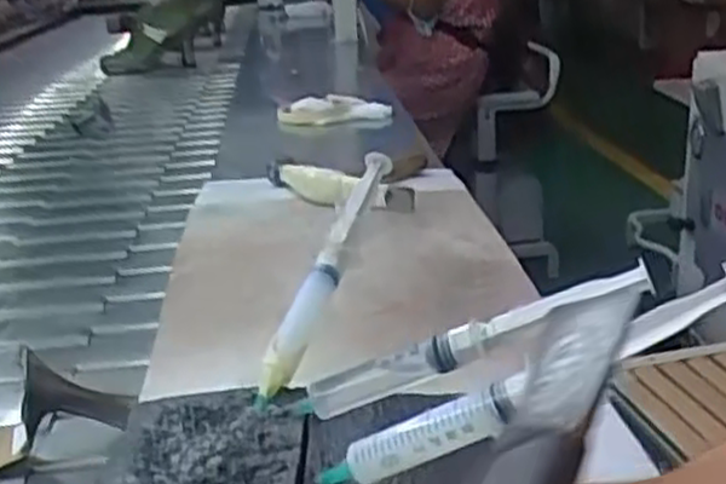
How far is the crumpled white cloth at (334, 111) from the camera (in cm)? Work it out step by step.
Endpoints: (277, 110), (393, 112)
Real span ≈ 15.4 cm
Span in the image = √((393 - 277)² + (112 - 110)²) = 116 px
Focal length ≈ 930 px
Depth = focal length · real span / span in the image = 930 · 15.4 / 116 = 123.5 cm
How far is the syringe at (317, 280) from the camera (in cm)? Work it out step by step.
Endpoints: (384, 154), (257, 407)
Real span ≈ 14.3 cm
Span in the image = √((384 - 257)² + (407 - 154)²) = 283 px
Depth = focal length · real span / span in the image = 930 · 14.3 / 283 = 47.0 cm
